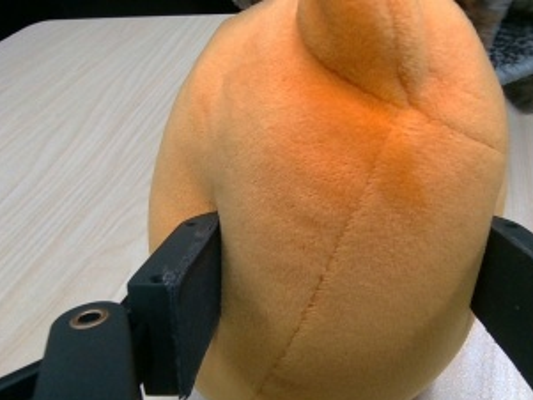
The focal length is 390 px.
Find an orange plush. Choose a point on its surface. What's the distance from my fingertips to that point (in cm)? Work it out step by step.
Where the fingertips would meet: at (344, 237), depth ≈ 11.4 cm
Orange plush: at (335, 137), depth ≈ 7.1 cm
Forward = object depth − fingertip depth = 7.1 − 11.4 = -4.3 cm
Right of the fingertips ≈ -0.5 cm
Down from the fingertips ≈ -2.1 cm
Straight-line distance = √(forward² + right² + down²) = √((-4.3)² + (-0.5)² + (-2.1)²) = 4.8 cm
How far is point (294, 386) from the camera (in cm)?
8.2
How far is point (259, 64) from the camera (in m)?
0.077
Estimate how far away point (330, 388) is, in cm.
8.2
